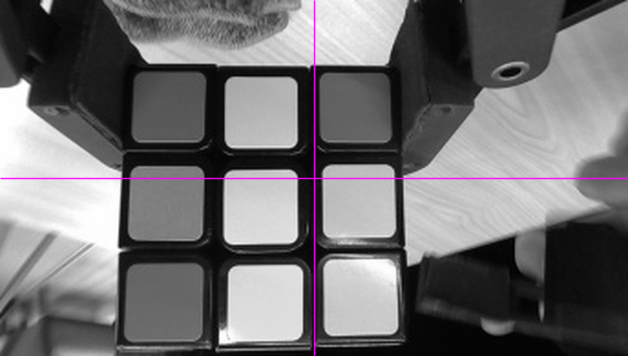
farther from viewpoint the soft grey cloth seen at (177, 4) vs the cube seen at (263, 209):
soft grey cloth
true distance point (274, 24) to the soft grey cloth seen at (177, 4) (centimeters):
5.0
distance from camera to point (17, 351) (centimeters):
252.1
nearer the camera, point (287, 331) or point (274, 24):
point (287, 331)
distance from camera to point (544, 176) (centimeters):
37.4
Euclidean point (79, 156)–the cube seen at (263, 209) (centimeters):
31.4
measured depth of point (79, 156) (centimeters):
33.1
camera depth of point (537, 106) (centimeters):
29.2
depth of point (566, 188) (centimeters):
39.5
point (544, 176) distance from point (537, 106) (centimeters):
11.0
